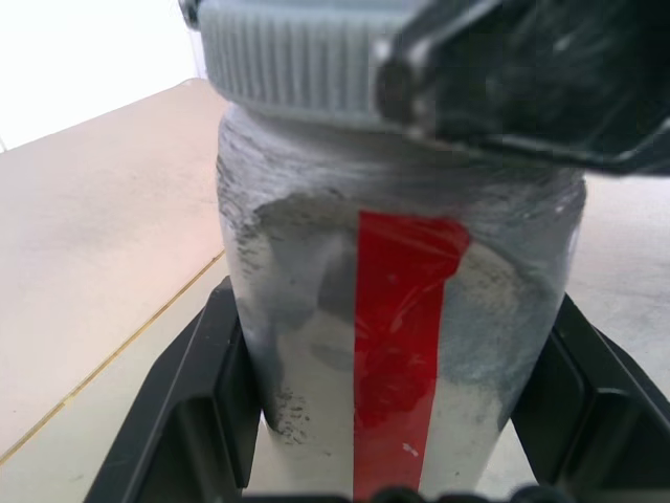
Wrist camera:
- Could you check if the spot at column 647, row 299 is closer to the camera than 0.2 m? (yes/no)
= no
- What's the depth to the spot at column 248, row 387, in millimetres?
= 70
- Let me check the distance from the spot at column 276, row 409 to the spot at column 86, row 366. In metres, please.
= 0.214
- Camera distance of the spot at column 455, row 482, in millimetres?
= 75
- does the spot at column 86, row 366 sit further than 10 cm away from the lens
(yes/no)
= yes
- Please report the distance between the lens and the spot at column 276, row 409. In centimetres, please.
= 6.9
